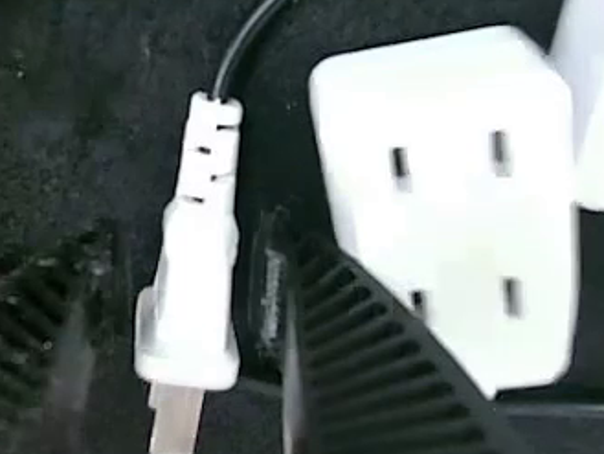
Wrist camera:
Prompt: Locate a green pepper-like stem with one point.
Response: Not in the image.

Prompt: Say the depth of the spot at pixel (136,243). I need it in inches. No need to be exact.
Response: 5 in.

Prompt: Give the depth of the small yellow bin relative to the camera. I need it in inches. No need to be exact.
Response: Not in the image.

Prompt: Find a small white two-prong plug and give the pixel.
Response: (190,295)

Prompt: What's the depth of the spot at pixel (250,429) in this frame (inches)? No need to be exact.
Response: 6 in.

